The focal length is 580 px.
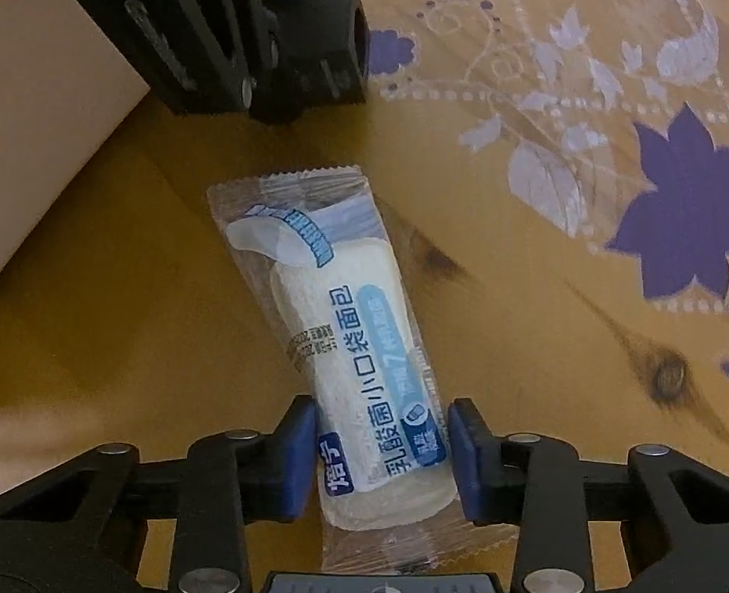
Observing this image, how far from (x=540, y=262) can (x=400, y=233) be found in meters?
0.05

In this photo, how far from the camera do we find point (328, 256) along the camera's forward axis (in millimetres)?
130

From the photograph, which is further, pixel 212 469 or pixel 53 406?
pixel 53 406

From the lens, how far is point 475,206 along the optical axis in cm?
18.6

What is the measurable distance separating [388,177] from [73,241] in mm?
120

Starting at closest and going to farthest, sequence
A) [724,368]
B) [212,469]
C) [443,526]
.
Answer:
1. [212,469]
2. [443,526]
3. [724,368]

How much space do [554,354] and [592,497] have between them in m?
0.09

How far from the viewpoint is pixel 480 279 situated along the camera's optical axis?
7.04 inches

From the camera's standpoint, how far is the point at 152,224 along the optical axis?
194mm

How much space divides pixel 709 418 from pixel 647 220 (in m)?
0.07

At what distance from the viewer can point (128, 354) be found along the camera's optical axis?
18.1cm

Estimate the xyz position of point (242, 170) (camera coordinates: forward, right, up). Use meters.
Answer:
(0.199, -0.044, 0.045)

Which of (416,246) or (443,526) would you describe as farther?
(416,246)

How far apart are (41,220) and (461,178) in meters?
0.16

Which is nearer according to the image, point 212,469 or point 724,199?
point 212,469

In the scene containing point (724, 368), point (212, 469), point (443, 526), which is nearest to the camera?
point (212, 469)

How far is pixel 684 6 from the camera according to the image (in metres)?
0.20

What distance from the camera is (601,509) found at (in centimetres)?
8.3

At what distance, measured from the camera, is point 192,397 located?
174 millimetres

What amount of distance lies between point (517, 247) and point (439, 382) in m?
0.05

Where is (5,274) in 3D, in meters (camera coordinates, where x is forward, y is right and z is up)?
(0.197, -0.143, 0.008)

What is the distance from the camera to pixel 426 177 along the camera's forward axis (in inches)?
7.50

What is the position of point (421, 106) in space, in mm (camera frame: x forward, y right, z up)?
(199, 20, 68)
